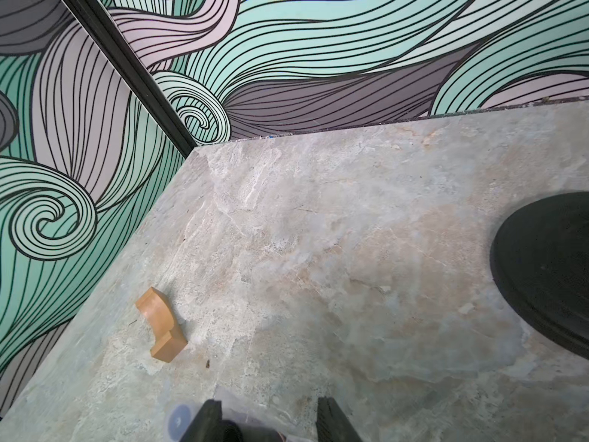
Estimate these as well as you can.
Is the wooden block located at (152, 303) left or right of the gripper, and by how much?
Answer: 12.1 cm left.
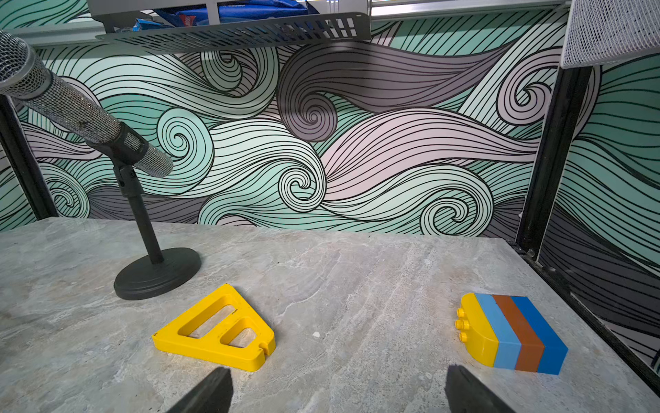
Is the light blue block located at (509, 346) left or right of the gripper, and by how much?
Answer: 15.2 cm right.
